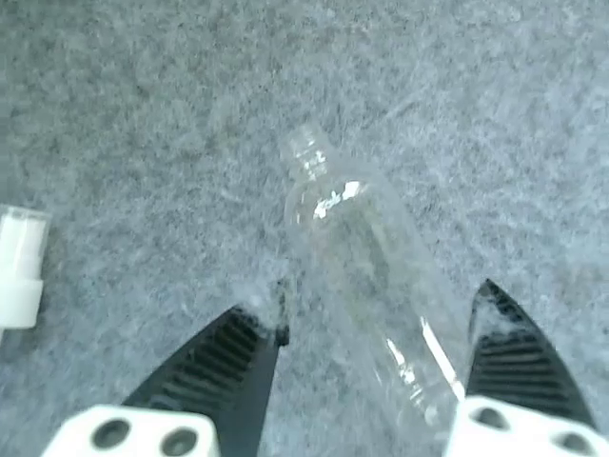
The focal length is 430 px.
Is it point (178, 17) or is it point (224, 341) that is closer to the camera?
point (224, 341)

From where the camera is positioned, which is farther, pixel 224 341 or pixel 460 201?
pixel 460 201

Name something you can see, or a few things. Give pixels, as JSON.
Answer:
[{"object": "clear bottle", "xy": [361, 237]}]

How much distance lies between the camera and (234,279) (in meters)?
0.170

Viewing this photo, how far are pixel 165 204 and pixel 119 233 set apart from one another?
0.021 meters

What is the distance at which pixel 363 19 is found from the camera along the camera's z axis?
6.92 inches

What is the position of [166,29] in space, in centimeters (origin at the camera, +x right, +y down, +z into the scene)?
(-5.4, -7.9, 17.1)

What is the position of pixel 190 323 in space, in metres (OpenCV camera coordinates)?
(-0.044, 0.037, 0.169)

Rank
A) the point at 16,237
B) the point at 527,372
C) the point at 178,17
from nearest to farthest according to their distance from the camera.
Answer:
1. the point at 527,372
2. the point at 16,237
3. the point at 178,17

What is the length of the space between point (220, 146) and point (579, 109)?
0.491 feet

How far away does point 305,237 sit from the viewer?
0.172m

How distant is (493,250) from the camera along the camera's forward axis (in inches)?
6.93

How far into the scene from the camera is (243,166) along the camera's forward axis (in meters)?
0.172

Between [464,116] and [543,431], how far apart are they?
13.4 centimetres

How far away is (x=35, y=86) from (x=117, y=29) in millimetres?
39

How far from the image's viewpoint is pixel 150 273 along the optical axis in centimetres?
16.9

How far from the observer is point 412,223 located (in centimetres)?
17.5

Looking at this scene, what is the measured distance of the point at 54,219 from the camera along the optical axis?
0.168 meters
